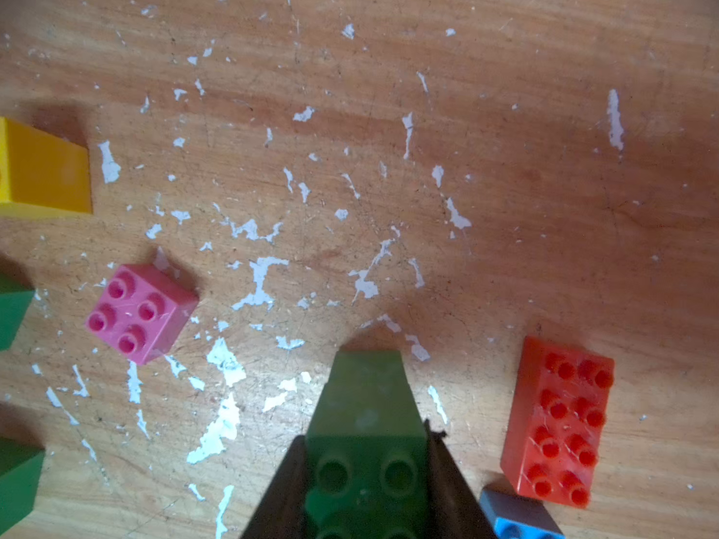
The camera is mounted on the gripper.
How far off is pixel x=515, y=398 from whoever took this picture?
15.3 cm

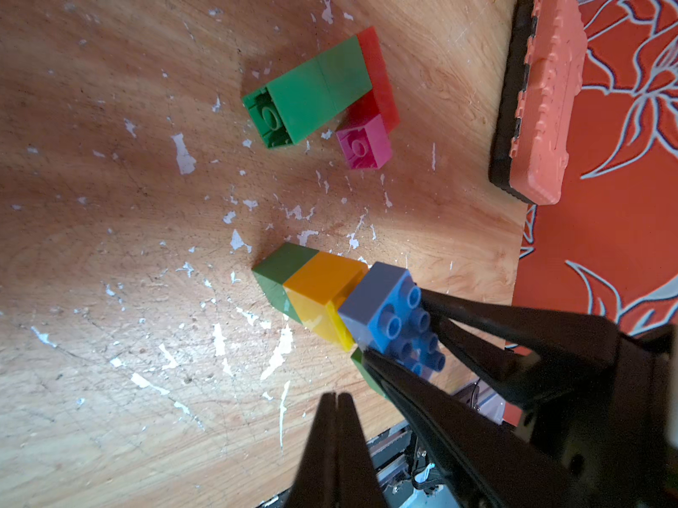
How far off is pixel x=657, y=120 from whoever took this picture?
50.3 cm

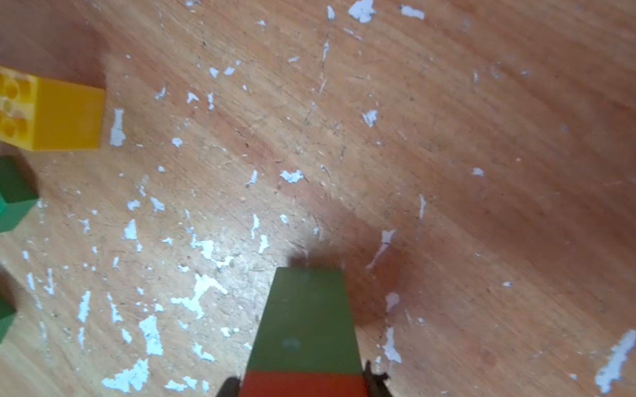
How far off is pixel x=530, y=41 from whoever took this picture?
13.9 cm

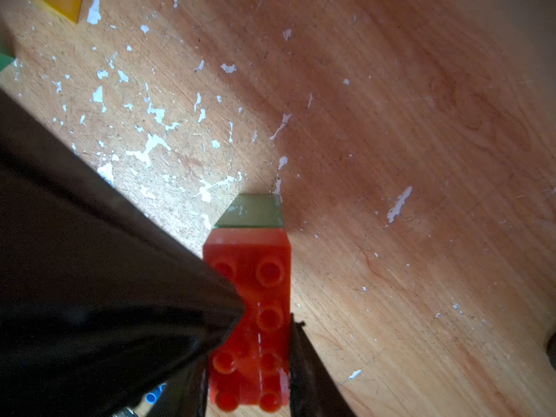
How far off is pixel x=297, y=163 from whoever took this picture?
17.4 cm

